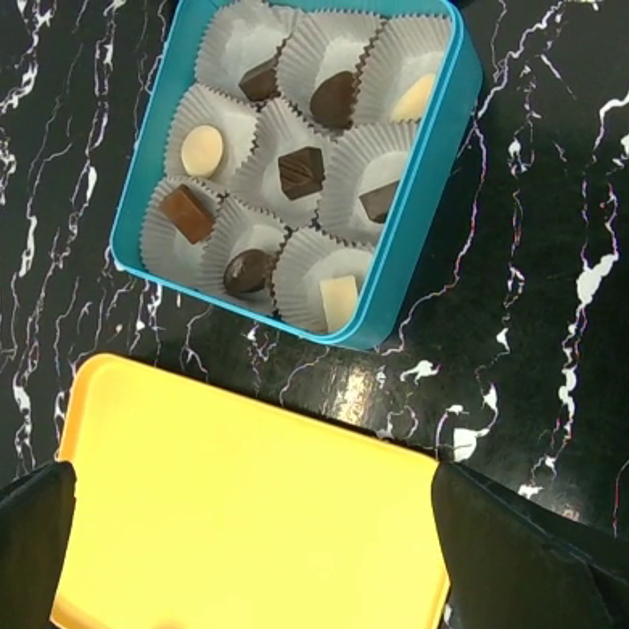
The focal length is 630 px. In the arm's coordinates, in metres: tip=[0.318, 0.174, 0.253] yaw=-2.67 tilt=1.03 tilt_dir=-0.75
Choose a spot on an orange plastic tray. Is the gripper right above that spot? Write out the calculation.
Orange plastic tray: at (254, 531)
Going straight down, the gripper lands at: (465, 449)
Offset right in the image ≈ -0.138 m
Offset up in the image ≈ -0.055 m
Image right, in the arm's axes = (cos(yaw), sin(yaw)) = (cos(-2.67), sin(-2.67)) = (-0.891, -0.454)
Image up, in the arm's axes = (-sin(yaw), cos(yaw)) = (0.454, -0.891)
Move = offset right × image right + offset up × image up = -0.138 × (-0.891, -0.454) + (-0.055) × (0.454, -0.891) = (0.098, 0.112) m
New position = tip + move = (0.318, 0.174) + (0.098, 0.112) = (0.416, 0.286) m
Length of the move = √(0.098² + 0.112²) = 0.149 m
Lined up (within 0.02 m)? 0.149 ≥ 0.02, so no
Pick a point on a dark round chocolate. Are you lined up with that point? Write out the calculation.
Dark round chocolate: at (246, 274)
Going straight down, the gripper lands at: (465, 449)
Offset right in the image ≈ -0.127 m
Offset up in the image ≈ 0.111 m
Image right, in the arm's axes = (cos(yaw), sin(yaw)) = (cos(-2.67), sin(-2.67)) = (-0.891, -0.454)
Image up, in the arm's axes = (-sin(yaw), cos(yaw)) = (0.454, -0.891)
Move = offset right × image right + offset up × image up = -0.127 × (-0.891, -0.454) + 0.111 × (0.454, -0.891) = (0.164, -0.041) m
New position = tip + move = (0.318, 0.174) + (0.164, -0.041) = (0.482, 0.133) m
Length of the move = √(0.164² + (-0.041)²) = 0.169 m
Lined up (within 0.02 m)? 0.169 ≥ 0.02, so no
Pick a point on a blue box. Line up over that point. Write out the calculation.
Blue box: at (457, 81)
Going straight down, the gripper lands at: (465, 449)
Offset right in the image ≈ 0.012 m
Offset up in the image ≈ 0.189 m
Image right, in the arm's axes = (cos(yaw), sin(yaw)) = (cos(-2.67), sin(-2.67)) = (-0.891, -0.454)
Image up, in the arm's axes = (-sin(yaw), cos(yaw)) = (0.454, -0.891)
Move = offset right × image right + offset up × image up = 0.012 × (-0.891, -0.454) + 0.189 × (0.454, -0.891) = (0.075, -0.174) m
New position = tip + move = (0.318, 0.174) + (0.075, -0.174) = (0.393, 0.000) m
Length of the move = √(0.075² + (-0.174)²) = 0.189 m
Lined up to begin with (within 0.02 m)? 0.189 ≥ 0.02, so no
